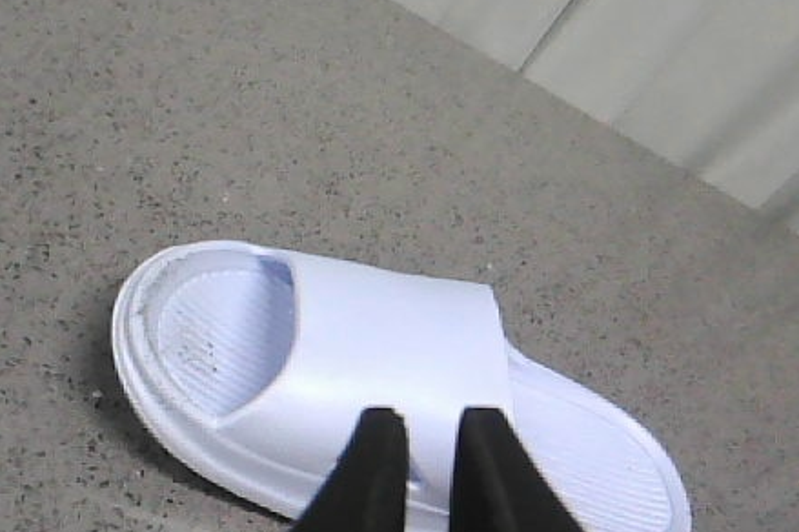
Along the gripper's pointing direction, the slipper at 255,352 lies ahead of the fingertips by 167 millimetres.
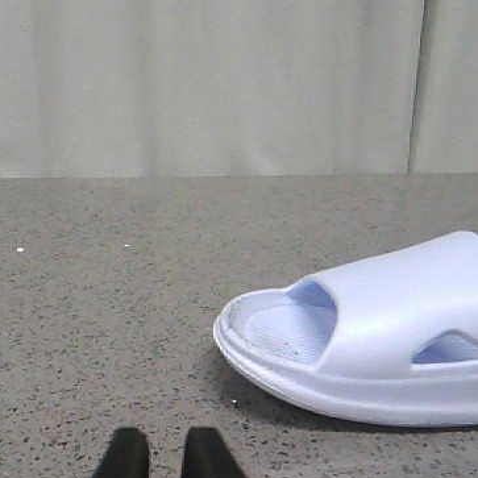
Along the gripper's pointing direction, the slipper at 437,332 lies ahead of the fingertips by 133 millimetres.
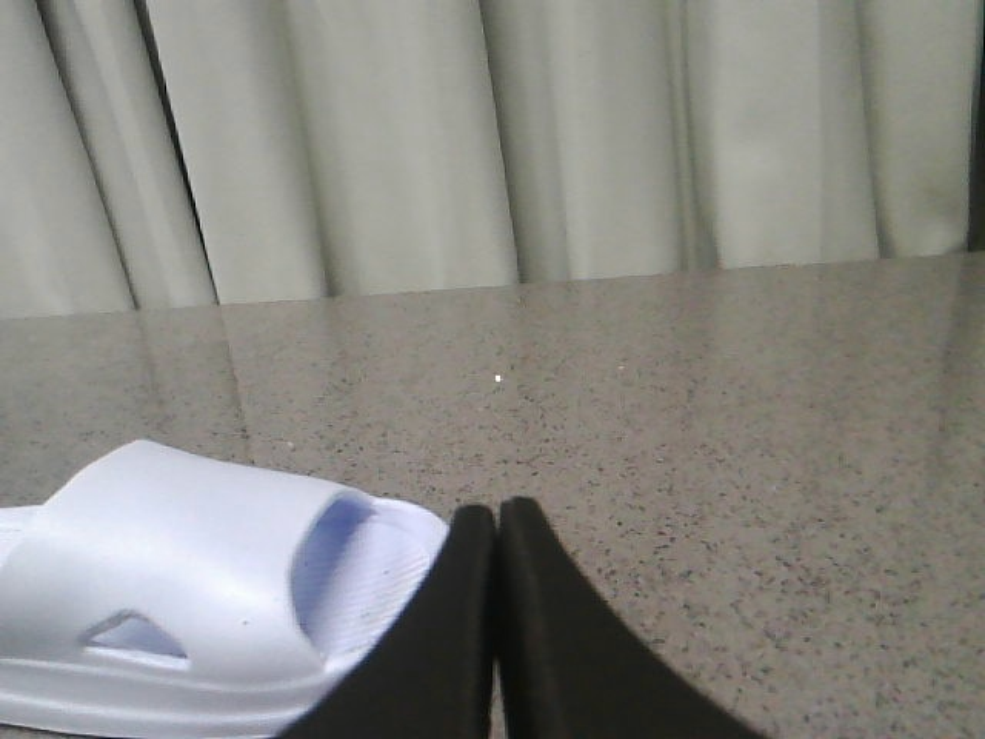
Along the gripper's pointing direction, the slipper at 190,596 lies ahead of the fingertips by 78 millimetres.
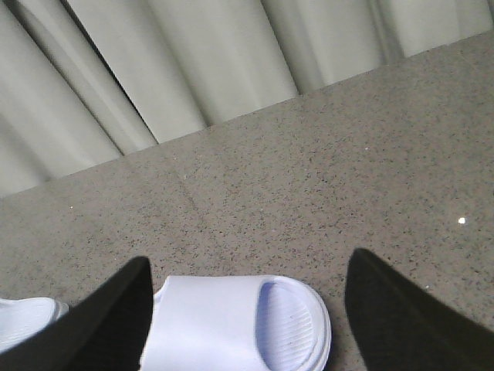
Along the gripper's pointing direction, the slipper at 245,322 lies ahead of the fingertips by 117 millimetres.
